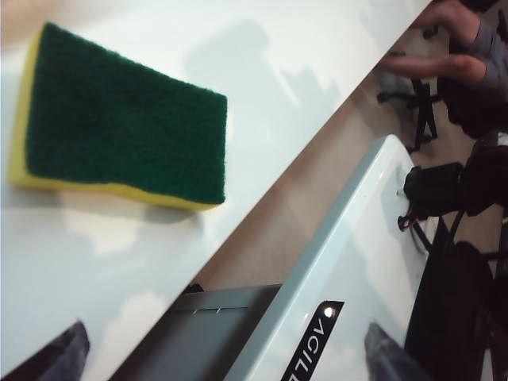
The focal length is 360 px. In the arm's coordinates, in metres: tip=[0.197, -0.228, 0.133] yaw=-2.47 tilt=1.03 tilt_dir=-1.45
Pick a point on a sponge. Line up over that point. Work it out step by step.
Sponge: at (106, 123)
Going straight down, the gripper lands at: (86, 320)
Offset right in the picture ≈ -0.016 m (measured parallel to the ground, though from here the point appears right of the landing spot)
Offset up in the picture ≈ 0.088 m
Picture right, in the arm's axes = (cos(yaw), sin(yaw)) = (cos(-2.47), sin(-2.47)) = (-0.783, -0.622)
Picture up, in the arm's axes = (-sin(yaw), cos(yaw)) = (0.622, -0.783)
Move = offset right * picture right + offset up * picture up = -0.016 * (-0.783, -0.622) + 0.088 * (0.622, -0.783) = (0.067, -0.059) m
New position = tip + move = (0.197, -0.228) + (0.067, -0.059) = (0.264, -0.287) m
Length of the move = sqrt(0.067^2 + (-0.059)^2) = 0.089 m
Lined up to begin with (within 0.02 m)? 0.089 >= 0.02, so no
